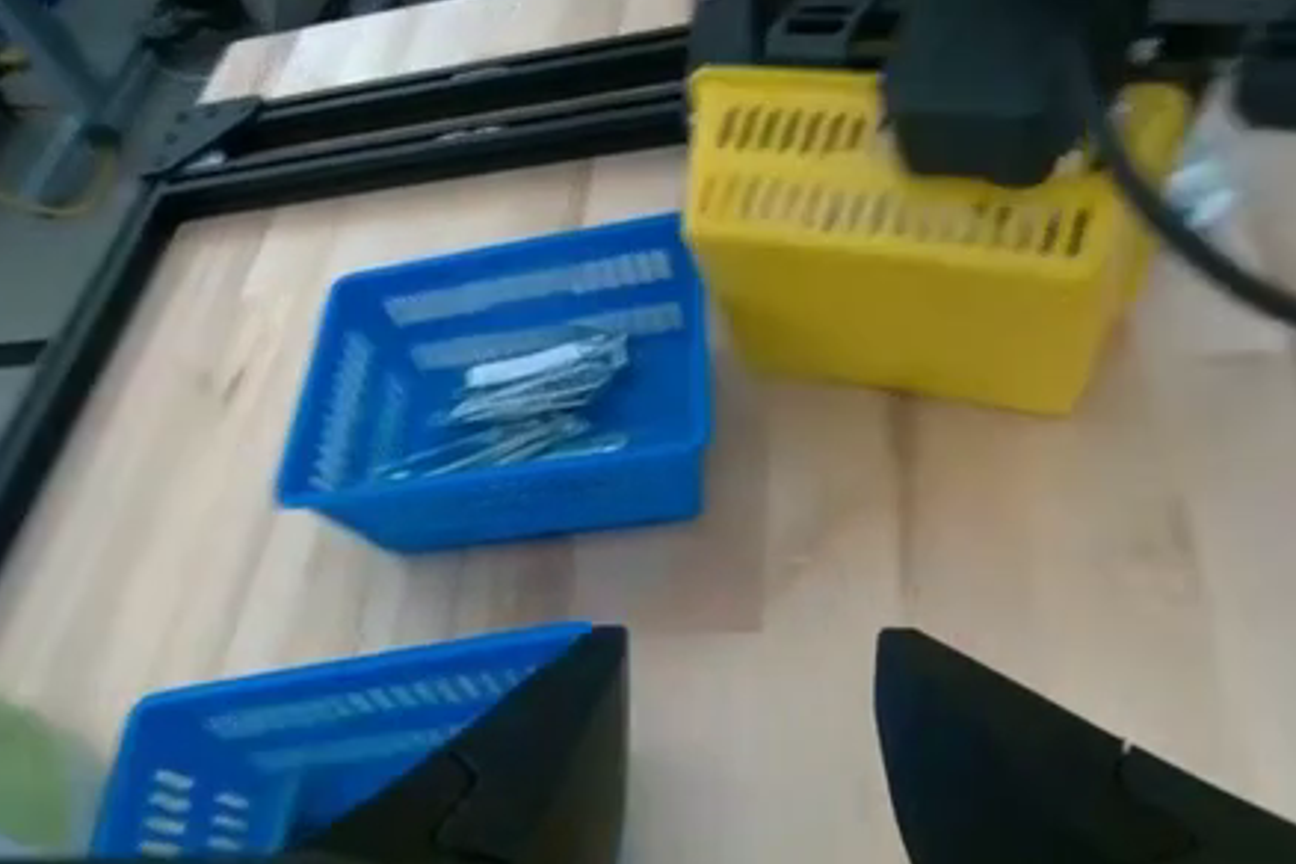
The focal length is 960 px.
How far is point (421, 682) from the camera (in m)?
0.286
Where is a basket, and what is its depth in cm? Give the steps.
Location: (436, 315)
Edge pixels: (473, 254), (509, 539)
Apparent span = √((509 - 473)² + (539 - 254)²) = 287 px
Actual span ≈ 11.5 cm
Depth = focal length · actual span / apparent span = 960 · 11.5 / 287 = 38.5 cm
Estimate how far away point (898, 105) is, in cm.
24.5
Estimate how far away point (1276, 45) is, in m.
0.249
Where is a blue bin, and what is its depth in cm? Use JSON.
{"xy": [264, 753], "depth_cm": 31.2}
